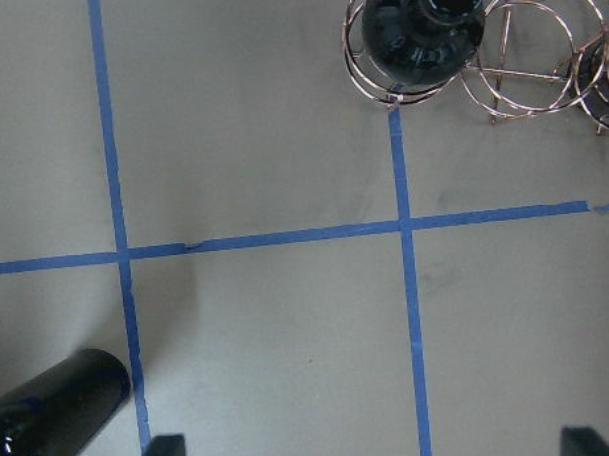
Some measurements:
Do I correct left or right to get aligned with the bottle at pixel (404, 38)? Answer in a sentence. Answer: The bottle at pixel (404, 38) lies to the gripper's right.
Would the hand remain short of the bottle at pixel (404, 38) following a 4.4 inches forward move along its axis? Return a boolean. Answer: True
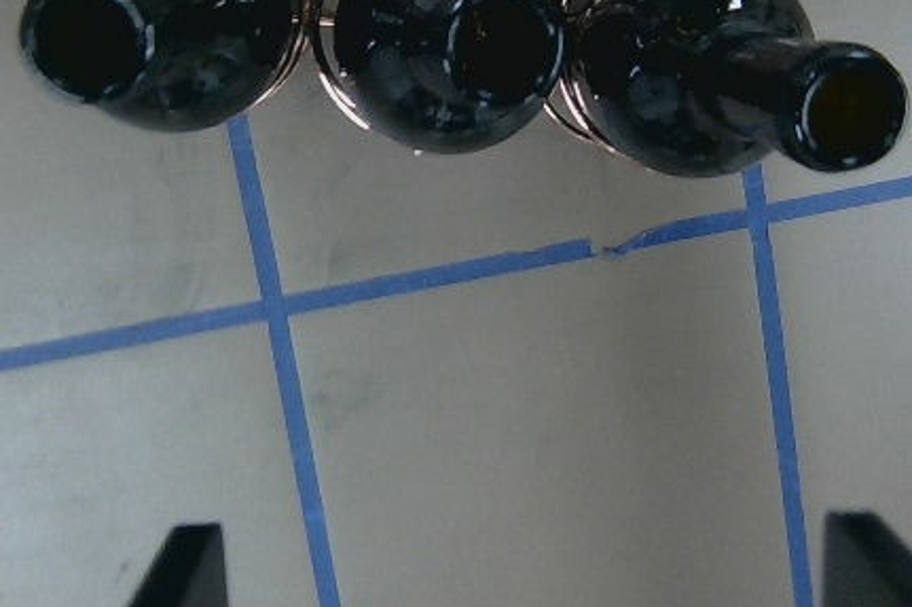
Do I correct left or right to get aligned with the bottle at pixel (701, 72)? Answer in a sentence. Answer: The bottle at pixel (701, 72) lies to the gripper's right.
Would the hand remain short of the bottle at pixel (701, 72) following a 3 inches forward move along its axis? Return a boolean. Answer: True
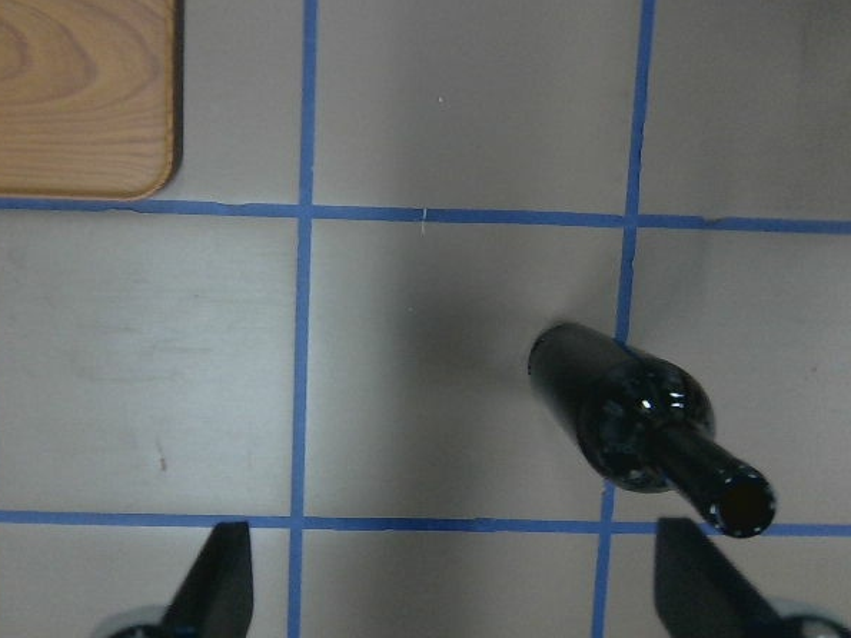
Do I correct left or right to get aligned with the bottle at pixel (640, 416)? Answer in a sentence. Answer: The bottle at pixel (640, 416) lies to the gripper's right.
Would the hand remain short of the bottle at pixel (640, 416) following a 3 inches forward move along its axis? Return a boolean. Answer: True
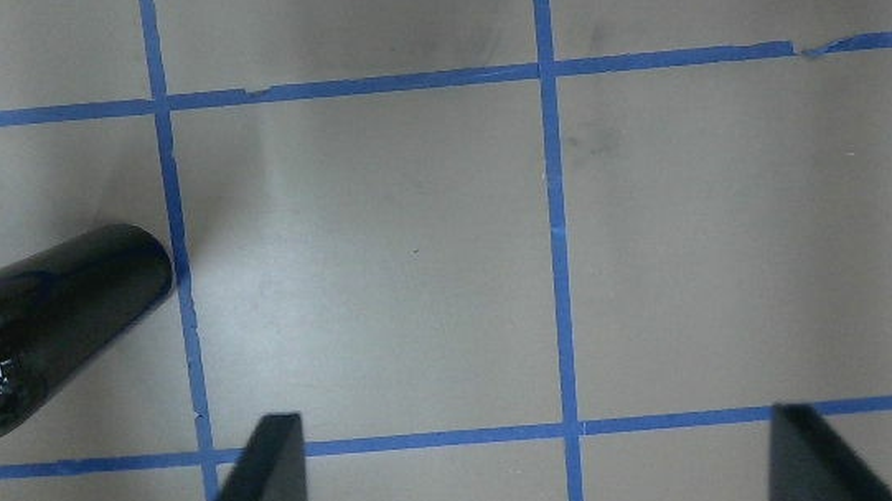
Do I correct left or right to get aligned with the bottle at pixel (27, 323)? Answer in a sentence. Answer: The bottle at pixel (27, 323) lies to the gripper's left.
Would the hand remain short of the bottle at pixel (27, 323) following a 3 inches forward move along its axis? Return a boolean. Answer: True
